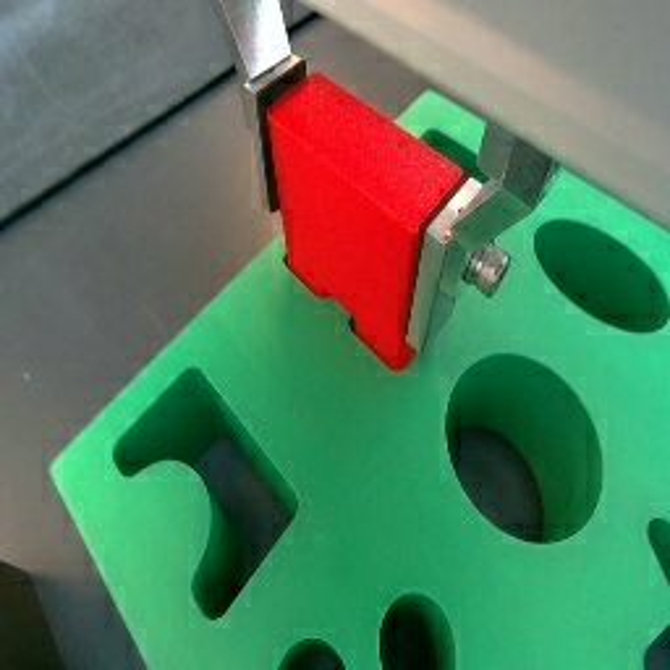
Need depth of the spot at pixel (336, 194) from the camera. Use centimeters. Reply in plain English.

Maybe 12.8 centimetres.

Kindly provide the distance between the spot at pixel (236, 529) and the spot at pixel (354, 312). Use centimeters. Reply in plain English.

The distance is about 9.0 centimetres.

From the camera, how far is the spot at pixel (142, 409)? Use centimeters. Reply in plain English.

Around 15.4 centimetres.

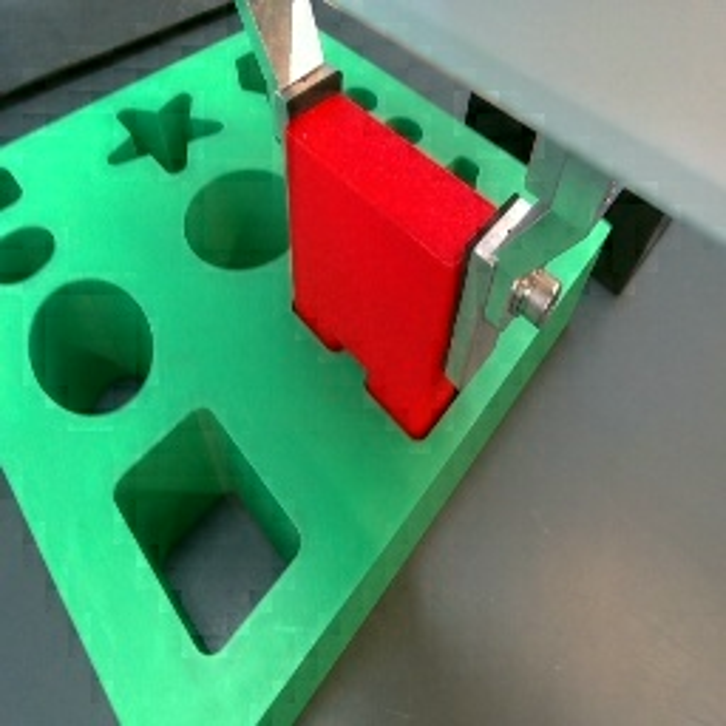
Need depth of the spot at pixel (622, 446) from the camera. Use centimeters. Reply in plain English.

Maybe 21.1 centimetres.

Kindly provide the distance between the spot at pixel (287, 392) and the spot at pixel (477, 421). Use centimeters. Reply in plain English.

The distance is about 6.8 centimetres.

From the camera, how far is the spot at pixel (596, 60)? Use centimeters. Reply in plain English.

Around 6.2 centimetres.

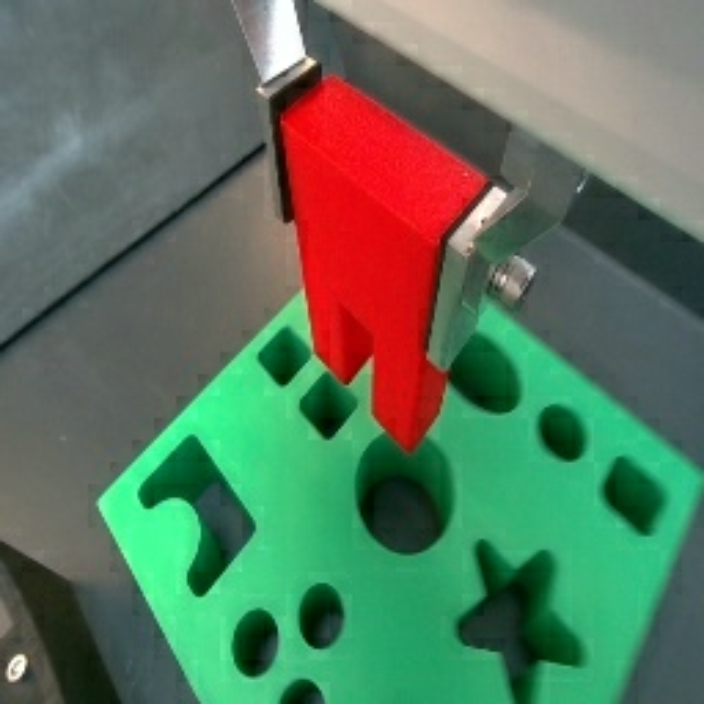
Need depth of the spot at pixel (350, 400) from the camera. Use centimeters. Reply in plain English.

Maybe 26.5 centimetres.

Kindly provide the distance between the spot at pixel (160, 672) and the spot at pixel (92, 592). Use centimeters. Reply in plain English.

The distance is about 6.0 centimetres.

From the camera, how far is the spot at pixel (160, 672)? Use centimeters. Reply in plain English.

Around 23.9 centimetres.

